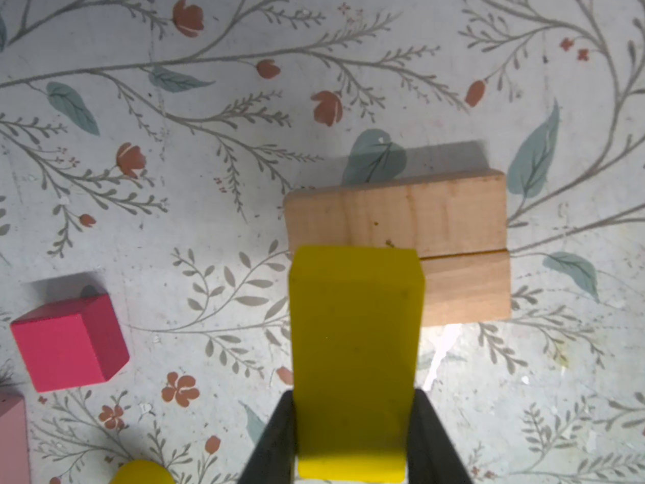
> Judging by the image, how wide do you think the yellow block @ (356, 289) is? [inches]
About 1.1 in, judging by the image.
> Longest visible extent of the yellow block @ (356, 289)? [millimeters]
I'd say 60 mm.
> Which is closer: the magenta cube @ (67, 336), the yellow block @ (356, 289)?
Closer: the yellow block
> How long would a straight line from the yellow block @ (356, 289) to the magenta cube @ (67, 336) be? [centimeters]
12.6 cm
